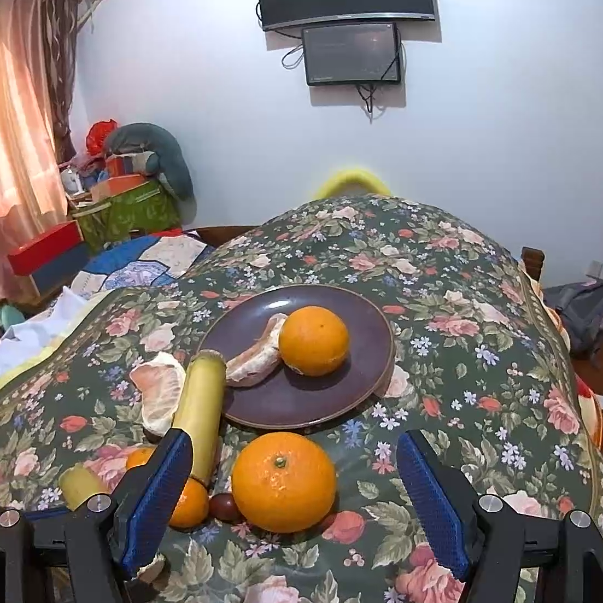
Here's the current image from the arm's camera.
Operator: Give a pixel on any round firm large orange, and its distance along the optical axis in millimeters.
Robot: 284,481, 182 millimeters
